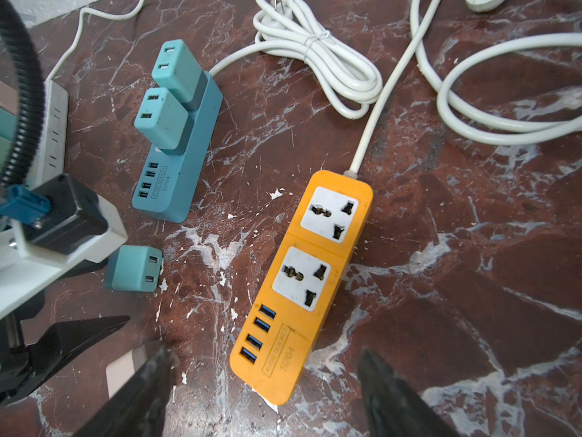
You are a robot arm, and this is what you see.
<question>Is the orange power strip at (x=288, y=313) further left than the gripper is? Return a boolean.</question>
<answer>False</answer>
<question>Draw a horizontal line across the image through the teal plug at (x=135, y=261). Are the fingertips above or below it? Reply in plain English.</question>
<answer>In the image, the fingertips are below the teal plug at (x=135, y=261).</answer>
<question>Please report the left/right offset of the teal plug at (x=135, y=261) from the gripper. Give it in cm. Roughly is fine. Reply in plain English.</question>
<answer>The lateral move that lines the hand up with the teal plug at (x=135, y=261) is 12 centimetres left.</answer>
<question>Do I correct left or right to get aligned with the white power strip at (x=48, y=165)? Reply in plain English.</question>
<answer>With respect to the fingers, the white power strip at (x=48, y=165) is located on the left.</answer>
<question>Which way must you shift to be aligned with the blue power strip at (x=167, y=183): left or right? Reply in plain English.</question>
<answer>To line up with the blue power strip at (x=167, y=183), the gripper must shift left.</answer>
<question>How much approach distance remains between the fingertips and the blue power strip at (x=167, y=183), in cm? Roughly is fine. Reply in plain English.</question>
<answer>The fingertips would come level with the blue power strip at (x=167, y=183) after a forward move of 17 centimetres.</answer>
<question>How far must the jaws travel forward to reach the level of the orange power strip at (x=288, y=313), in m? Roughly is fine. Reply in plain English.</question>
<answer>The fingertips would come level with the orange power strip at (x=288, y=313) after a forward move of 0.07 metres.</answer>
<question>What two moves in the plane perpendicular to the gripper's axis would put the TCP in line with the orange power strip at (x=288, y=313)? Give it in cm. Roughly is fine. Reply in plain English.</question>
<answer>To line the gripper up with the orange power strip at (x=288, y=313) in its own frame, it should move 2 centimetres right and 5 centimetres down.</answer>
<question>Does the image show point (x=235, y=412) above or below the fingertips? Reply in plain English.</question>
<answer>Point (x=235, y=412) appears below the fingertips in the image.</answer>
